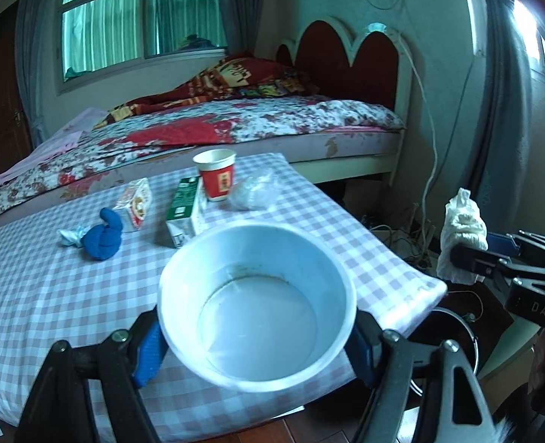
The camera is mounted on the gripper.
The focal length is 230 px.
Q1. How far off is the spot at 370,300 from whoever took this picture? Reply in plain English.
A1. 233 mm from the camera.

Q2. Please determine how far apart the blue bowl at 258,311 and the spot at 307,35 are. Reply in plain English.
A2. roughly 1800 mm

Q3. Judging by depth only, is the spot at 379,181 nearer to the viewer than the spot at 247,238?
A3. no

Q4. Could you check which is nearer to the camera, the blue bowl at 258,311 or the spot at 307,35? Reply in plain English.
A4. The blue bowl at 258,311 sits closer.

